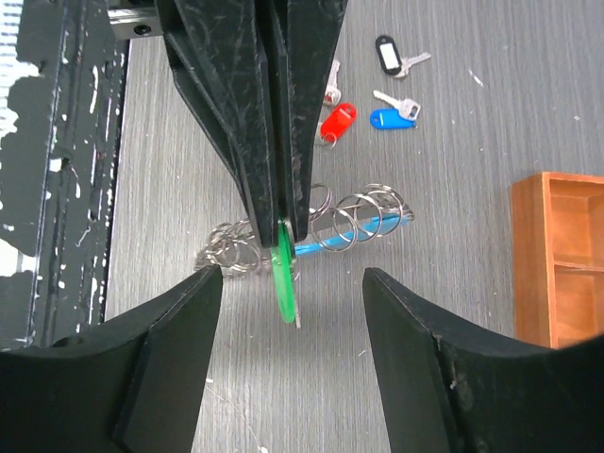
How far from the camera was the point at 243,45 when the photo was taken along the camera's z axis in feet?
0.301

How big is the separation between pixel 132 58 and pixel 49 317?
263mm

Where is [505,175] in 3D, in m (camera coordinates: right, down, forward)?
(0.223, -0.060, 0.395)

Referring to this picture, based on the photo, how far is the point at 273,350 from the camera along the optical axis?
345mm

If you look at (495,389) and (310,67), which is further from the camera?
(310,67)

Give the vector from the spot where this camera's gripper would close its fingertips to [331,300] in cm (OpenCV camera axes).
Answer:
(3.6, 4.9, 20.8)

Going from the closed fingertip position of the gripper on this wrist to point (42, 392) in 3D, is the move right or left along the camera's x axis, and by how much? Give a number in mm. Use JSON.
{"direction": "left", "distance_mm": 33}

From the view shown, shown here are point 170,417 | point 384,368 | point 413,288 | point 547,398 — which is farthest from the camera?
point 413,288

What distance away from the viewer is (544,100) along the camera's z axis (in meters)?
0.413

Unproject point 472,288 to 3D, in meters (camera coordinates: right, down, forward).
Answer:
(0.177, 0.058, 0.372)

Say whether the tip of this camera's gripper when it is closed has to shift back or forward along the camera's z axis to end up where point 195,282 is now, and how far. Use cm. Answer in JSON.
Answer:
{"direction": "back", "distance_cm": 2.6}

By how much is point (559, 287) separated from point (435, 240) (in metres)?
0.137

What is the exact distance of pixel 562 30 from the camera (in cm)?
42.9

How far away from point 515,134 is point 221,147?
0.383m

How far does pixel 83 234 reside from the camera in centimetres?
34.4

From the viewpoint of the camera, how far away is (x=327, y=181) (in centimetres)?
37.5

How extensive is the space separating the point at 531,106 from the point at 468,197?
136mm

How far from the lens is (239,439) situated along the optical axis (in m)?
0.331

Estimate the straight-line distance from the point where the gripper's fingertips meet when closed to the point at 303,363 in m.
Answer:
0.224

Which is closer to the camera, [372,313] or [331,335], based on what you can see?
[372,313]

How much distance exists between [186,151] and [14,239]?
0.175m

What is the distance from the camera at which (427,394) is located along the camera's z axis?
80 mm

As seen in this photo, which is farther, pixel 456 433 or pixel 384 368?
pixel 384 368

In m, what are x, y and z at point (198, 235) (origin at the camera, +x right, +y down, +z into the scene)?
(-0.094, 0.004, 0.354)

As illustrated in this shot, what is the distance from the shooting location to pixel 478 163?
394 millimetres

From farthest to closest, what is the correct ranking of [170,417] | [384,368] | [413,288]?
[413,288]
[384,368]
[170,417]

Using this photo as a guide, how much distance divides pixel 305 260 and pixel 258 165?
254mm
